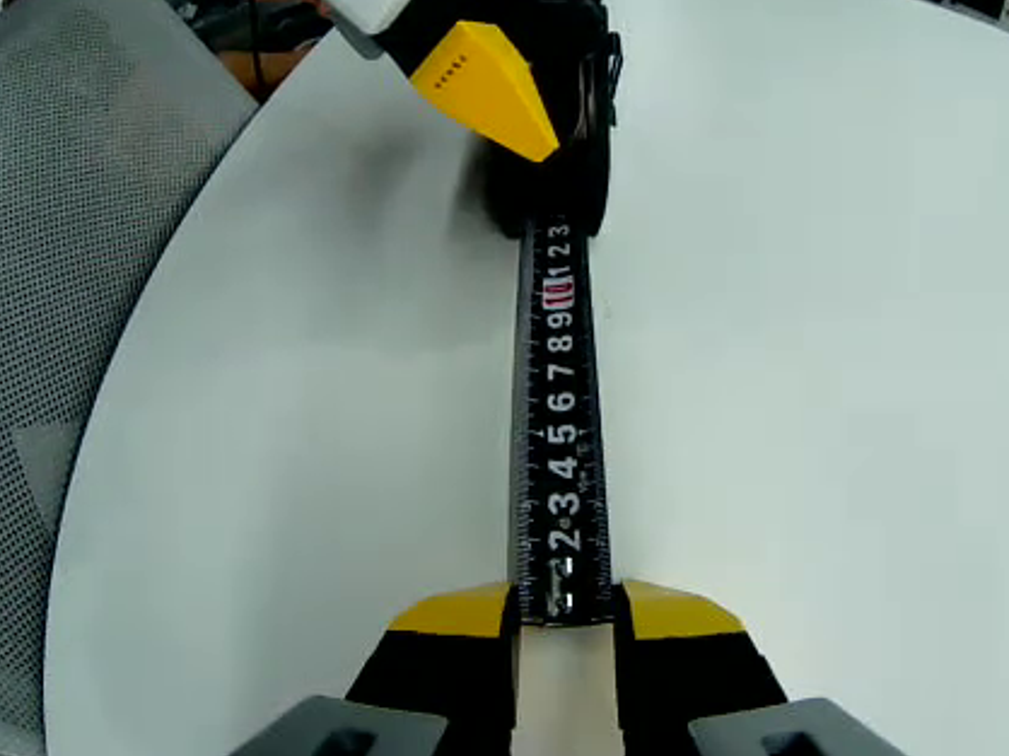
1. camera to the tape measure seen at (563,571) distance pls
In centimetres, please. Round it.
I'd estimate 11 centimetres.
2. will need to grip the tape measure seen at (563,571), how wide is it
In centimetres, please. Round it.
2 centimetres or so.
